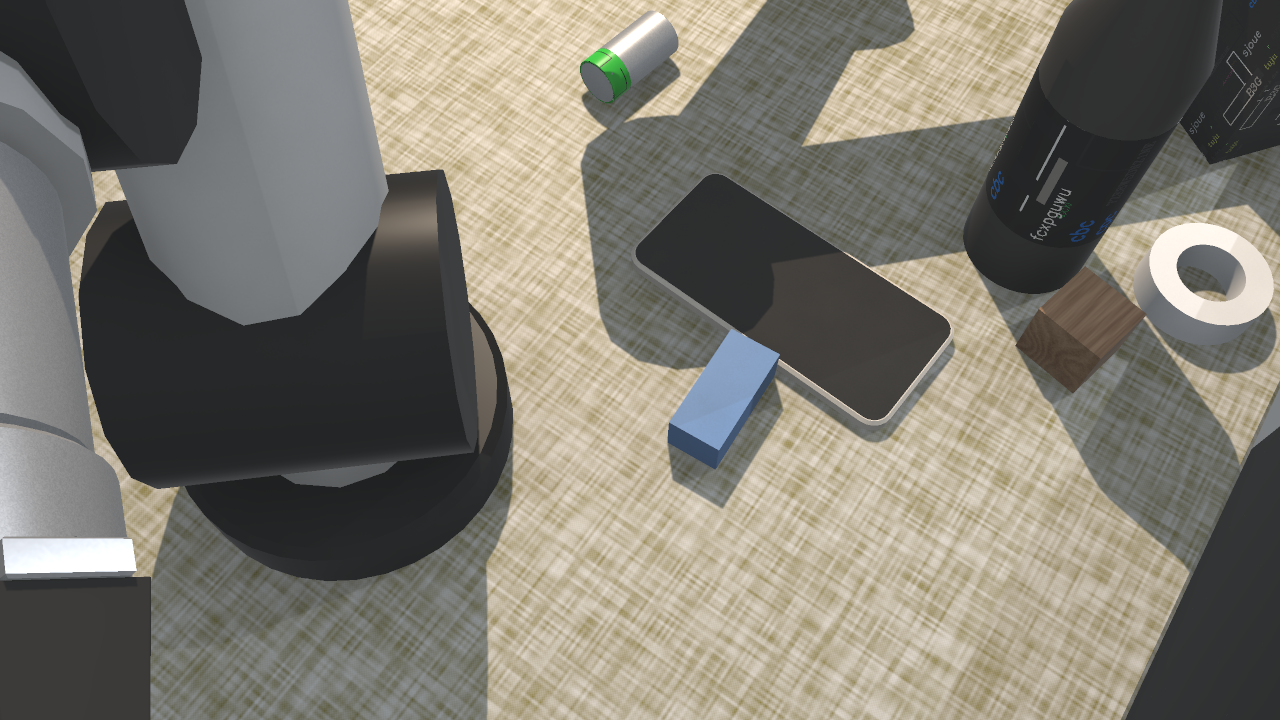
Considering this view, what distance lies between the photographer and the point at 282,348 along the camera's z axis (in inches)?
14.26

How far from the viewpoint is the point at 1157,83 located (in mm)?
409

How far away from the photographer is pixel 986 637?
45.6cm

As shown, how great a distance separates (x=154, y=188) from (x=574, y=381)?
221 mm

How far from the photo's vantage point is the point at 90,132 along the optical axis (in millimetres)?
234

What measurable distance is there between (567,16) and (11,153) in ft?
1.443

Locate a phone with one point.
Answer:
[794, 298]

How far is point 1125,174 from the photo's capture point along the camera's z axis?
1.492 feet

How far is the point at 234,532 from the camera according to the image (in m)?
0.440

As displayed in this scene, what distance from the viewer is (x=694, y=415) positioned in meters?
0.479

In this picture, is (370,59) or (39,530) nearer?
(39,530)

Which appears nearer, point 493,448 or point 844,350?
point 493,448

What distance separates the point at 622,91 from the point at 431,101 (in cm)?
10.3

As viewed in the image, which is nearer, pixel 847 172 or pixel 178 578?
pixel 178 578

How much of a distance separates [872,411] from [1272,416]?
3.982 ft

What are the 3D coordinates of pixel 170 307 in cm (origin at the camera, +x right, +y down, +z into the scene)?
(-15.3, -1.7, 36.0)

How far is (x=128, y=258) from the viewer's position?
0.366m

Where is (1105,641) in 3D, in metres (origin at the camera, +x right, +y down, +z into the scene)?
(0.193, 0.116, 0.456)
